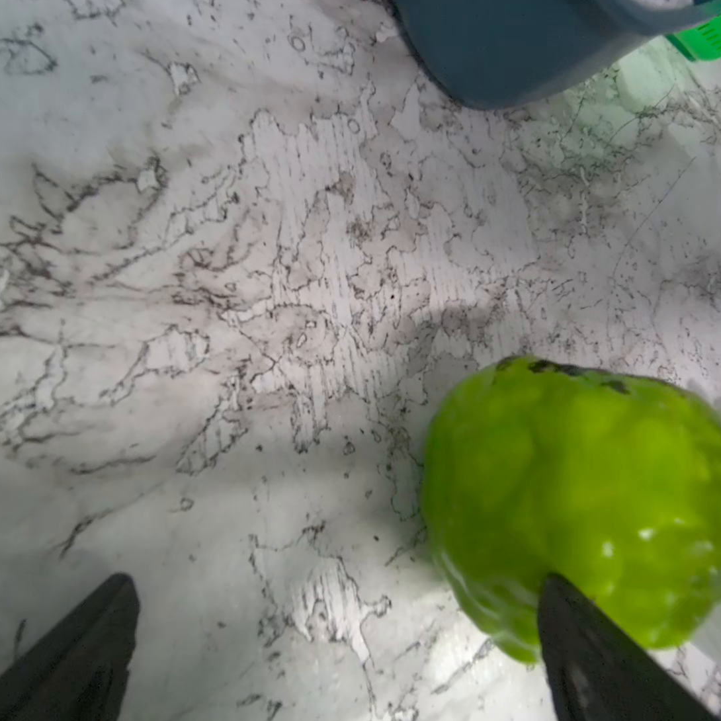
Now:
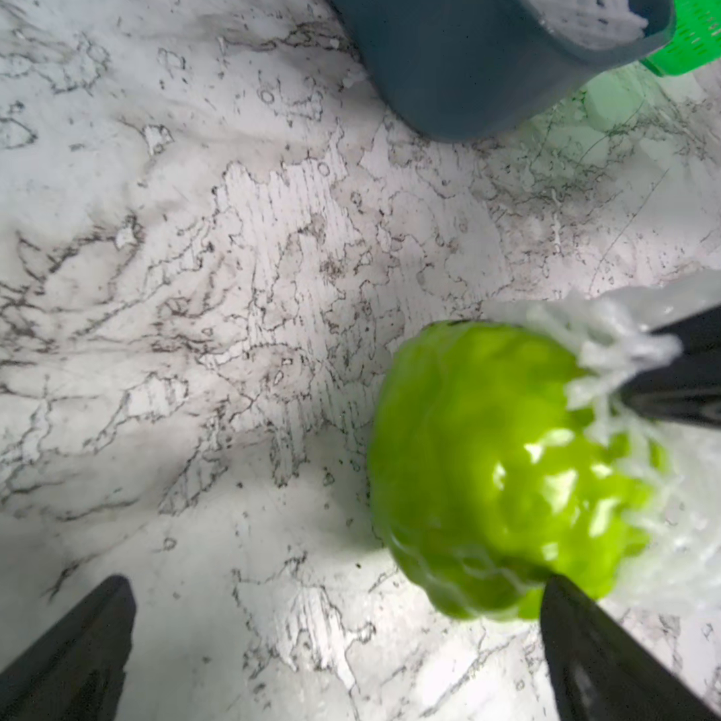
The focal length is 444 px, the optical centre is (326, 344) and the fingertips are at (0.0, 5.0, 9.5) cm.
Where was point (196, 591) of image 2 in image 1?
[212, 555]
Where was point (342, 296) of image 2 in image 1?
[368, 261]
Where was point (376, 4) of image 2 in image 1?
out of view
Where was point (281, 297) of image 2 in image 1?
[306, 257]
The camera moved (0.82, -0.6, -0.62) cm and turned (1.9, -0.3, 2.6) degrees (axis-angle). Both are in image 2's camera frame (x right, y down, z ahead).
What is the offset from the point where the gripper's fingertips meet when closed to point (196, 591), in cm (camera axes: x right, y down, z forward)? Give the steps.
Same point in image 1: (212, 555)
Lens distortion: small
Corrected for the turn = (212, 555) rotated by (-1.9, 0.3, -2.6) degrees = (223, 578)
Disparity in x = 223 - 196 = 27 px
Pixels from centre = 223 - 326 = -103 px
Depth = (focal length * move right - pixels from centre * move ahead) / disparity = (444 * 0.82 - (-103) * (-0.62)) / 27 = (364.08 - 63.86) / 27 = 300.22 / 27 = 11.1 cm
Right of the camera ≈ -3.3 cm
Down from the camera ≈ 5.8 cm
Offset = (right, down, depth) - fingertips = (-3.3, 5.8, 11.1) - (0.0, 5.0, 9.5) = (-3.3, 0.8, 1.6) cm
Between the fingers? maybe
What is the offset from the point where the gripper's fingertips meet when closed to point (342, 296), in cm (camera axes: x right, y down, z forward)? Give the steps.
Same point in image 1: (368, 261)
Lens distortion: small
Corrected for the turn = (368, 261) rotated by (-1.9, 0.3, -2.6) degrees = (367, 274)
Disparity in x = 367 - 342 = 25 px
Pixels from centre = 367 - 326 = 41 px
Depth = (focal length * move right - pixels from centre * move ahead) / disparity = (444 * 0.82 - 41 * (-0.62)) / 25 = (364.08 - (-25.42)) / 25 = 389.5 / 25 = 15.6 cm
Right of the camera = (x - centre x) * depth / focal length = (342 - 326) * 15.6 / 444 = 0.6 cm
Down from the camera = (y - centre y) * depth / focal length = (296 - 344) * 15.6 / 444 = -1.7 cm
Offset = (right, down, depth) - fingertips = (0.6, -1.7, 15.6) - (0.0, 5.0, 9.5) = (0.6, -6.7, 6.1) cm
Between the fingers? no
